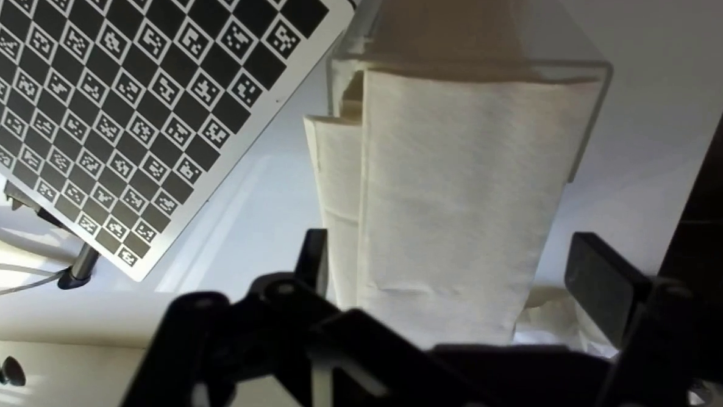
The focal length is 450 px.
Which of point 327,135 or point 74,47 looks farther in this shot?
point 74,47

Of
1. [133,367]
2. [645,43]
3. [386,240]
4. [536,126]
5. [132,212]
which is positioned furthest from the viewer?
[133,367]

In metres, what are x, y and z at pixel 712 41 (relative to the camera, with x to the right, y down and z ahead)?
(0.234, -0.108, 0.297)

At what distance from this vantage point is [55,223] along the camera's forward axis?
1.275ft

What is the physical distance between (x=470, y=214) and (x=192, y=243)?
0.389 metres

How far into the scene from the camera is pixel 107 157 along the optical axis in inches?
12.47

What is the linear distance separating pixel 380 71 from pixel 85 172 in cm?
27.7

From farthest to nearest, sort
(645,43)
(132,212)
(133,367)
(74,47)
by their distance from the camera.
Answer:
(133,367)
(132,212)
(645,43)
(74,47)

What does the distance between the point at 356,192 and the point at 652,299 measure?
10.8cm

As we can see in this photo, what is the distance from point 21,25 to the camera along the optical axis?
280 millimetres

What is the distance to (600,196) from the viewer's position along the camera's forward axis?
1.253 ft

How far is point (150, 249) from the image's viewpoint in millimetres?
356

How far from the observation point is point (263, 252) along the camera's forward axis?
48.5 centimetres

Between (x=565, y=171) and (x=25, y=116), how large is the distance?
0.352 m

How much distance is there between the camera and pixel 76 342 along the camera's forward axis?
0.662 metres

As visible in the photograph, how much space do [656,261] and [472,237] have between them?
325mm

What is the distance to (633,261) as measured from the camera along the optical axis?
16.55 inches

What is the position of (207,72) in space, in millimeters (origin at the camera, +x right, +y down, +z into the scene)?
(-90, -77, 262)

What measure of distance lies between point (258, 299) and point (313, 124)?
0.082 meters

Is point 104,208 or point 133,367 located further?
point 133,367

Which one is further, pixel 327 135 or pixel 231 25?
pixel 231 25

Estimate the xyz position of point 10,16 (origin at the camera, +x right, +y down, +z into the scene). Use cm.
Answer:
(-21.8, -11.6, 27.9)

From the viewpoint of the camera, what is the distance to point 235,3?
0.238 m
